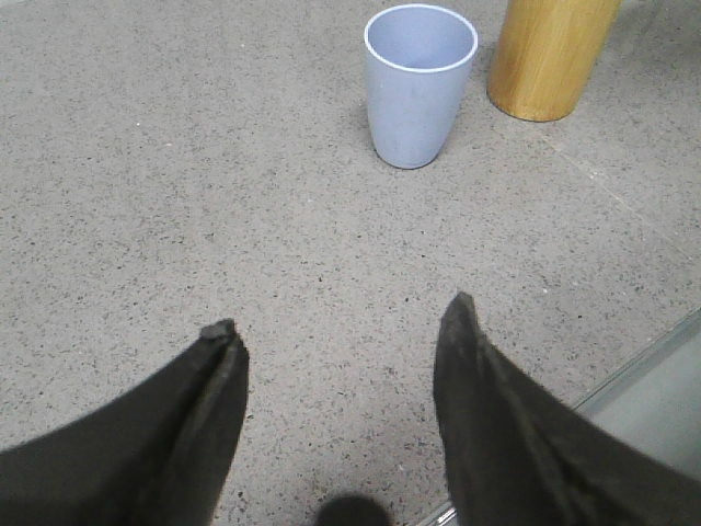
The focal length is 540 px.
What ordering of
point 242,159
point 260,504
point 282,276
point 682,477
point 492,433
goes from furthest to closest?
point 242,159, point 282,276, point 260,504, point 492,433, point 682,477

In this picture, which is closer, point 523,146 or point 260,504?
point 260,504

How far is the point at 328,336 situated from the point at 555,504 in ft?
0.94

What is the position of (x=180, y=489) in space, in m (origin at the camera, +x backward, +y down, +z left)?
(-0.080, 0.037, 0.025)

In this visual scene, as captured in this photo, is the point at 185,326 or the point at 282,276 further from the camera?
the point at 282,276

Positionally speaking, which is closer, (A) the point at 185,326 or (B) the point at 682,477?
(B) the point at 682,477

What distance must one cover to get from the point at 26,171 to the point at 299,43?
27.6 cm

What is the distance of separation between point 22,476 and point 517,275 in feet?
1.16

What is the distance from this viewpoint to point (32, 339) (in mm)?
351

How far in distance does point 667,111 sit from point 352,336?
0.36 meters

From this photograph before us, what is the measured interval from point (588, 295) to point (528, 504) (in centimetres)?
32.6

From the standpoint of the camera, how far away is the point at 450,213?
1.359ft

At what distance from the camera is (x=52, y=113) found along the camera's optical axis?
0.48m

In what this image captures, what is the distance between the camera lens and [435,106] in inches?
14.77

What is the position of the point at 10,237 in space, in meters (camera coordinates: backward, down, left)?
(-0.400, -0.001, 0.252)

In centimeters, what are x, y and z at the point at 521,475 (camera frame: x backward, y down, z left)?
(-7.9, 3.4, -2.5)

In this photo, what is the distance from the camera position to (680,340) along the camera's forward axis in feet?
1.15

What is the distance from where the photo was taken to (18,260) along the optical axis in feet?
1.27

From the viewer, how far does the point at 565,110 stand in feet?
1.55

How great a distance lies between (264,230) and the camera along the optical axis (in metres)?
0.40

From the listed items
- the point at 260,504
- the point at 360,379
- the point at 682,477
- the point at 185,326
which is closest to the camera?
the point at 682,477

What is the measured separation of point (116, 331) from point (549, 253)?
304 mm

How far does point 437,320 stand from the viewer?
36.0 cm
